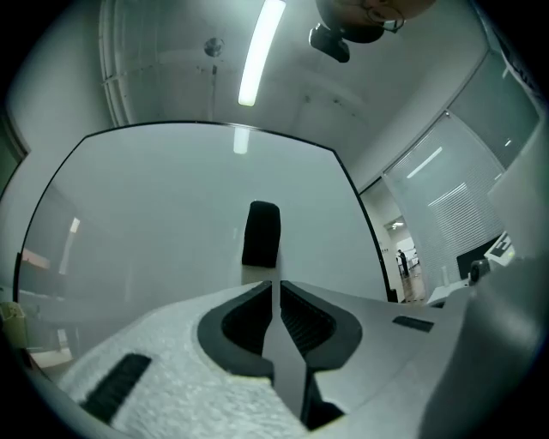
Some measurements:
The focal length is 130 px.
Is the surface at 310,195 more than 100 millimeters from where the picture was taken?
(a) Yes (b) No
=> (a)
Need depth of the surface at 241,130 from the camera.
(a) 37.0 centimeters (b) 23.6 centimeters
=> (a)
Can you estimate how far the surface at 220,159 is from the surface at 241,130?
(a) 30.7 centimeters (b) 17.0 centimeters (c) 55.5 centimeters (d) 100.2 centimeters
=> (b)
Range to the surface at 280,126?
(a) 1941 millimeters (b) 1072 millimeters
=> (a)
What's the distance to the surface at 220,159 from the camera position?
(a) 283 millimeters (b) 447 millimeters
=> (a)
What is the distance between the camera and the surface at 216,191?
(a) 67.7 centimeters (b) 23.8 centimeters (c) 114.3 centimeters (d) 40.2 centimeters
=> (b)
